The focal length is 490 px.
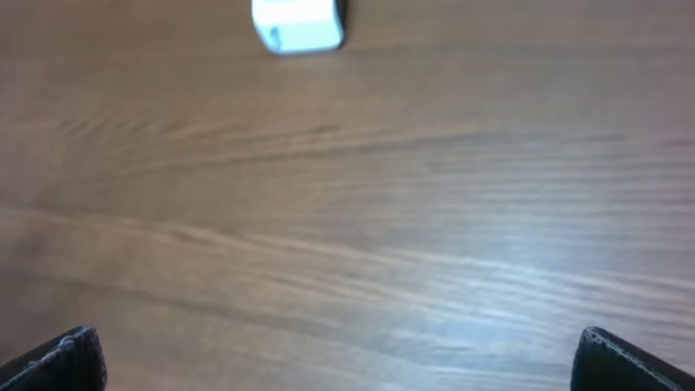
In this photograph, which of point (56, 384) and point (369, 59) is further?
point (369, 59)

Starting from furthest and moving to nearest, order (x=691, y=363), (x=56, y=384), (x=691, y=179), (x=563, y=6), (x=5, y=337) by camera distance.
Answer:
(x=5, y=337), (x=563, y=6), (x=691, y=179), (x=691, y=363), (x=56, y=384)

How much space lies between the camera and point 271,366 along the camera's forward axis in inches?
17.18

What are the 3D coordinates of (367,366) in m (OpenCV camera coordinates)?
(0.017, 0.143, 0.414)

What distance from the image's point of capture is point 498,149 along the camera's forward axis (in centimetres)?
44.2

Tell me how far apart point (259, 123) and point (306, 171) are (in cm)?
8.4

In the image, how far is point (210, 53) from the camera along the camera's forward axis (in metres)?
0.579

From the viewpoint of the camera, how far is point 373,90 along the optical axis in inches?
19.62

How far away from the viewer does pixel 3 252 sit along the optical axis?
569mm

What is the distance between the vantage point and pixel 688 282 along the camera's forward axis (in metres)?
0.370

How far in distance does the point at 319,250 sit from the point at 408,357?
12.3 cm

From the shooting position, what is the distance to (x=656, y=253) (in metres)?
0.381

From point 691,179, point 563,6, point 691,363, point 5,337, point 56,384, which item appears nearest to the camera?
point 56,384

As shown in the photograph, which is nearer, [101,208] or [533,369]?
[533,369]

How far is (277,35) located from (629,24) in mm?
343

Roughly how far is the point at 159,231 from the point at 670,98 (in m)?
0.502

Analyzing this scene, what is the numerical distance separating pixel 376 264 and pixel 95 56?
0.487 m

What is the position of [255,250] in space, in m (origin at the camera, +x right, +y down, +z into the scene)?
(-0.090, 0.054, 0.477)

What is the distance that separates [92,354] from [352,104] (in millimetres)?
430

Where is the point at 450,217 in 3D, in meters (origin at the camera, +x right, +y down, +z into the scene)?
(0.091, 0.019, 0.434)

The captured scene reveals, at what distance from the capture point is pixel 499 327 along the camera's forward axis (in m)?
0.396

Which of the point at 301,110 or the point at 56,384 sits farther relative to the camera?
the point at 301,110

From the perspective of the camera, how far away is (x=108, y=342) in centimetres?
49.0
